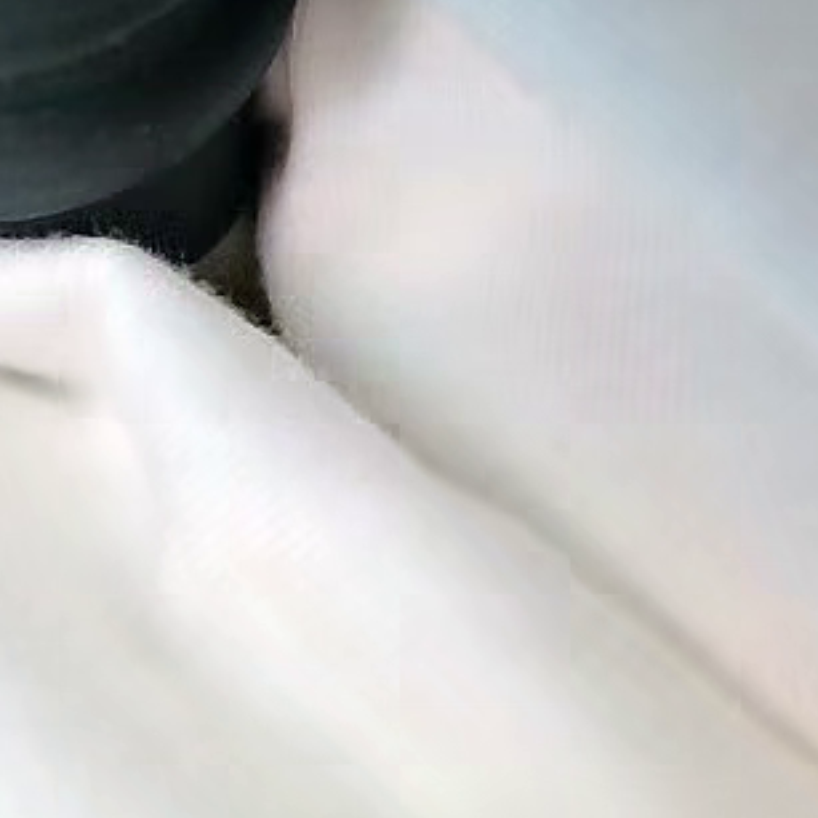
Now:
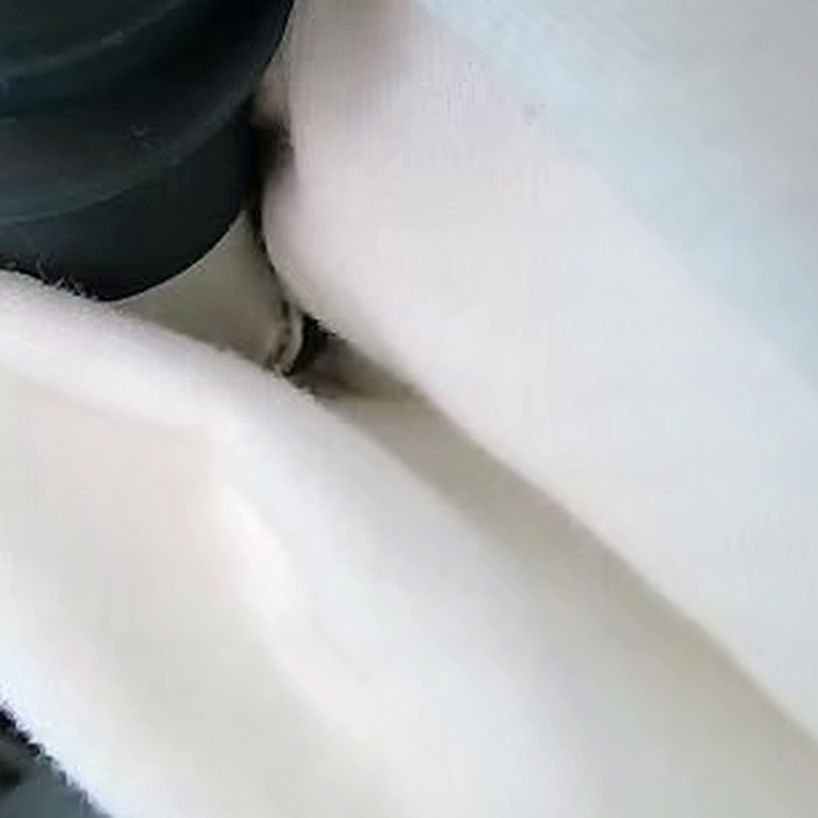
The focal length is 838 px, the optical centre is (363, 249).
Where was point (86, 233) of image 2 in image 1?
on the gripper
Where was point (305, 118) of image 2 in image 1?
moved
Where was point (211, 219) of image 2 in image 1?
on the gripper
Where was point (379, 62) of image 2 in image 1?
moved
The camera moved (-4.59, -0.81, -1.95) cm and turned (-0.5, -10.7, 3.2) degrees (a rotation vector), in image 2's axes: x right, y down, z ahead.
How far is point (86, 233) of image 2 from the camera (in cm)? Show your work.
Match in image 1: it moves with the camera, so can't triangulate
Depth by eye ≈ 7.1 cm
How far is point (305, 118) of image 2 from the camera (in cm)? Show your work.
Match in image 1: it moved, so can't triangulate
Depth by eye ≈ 7.3 cm
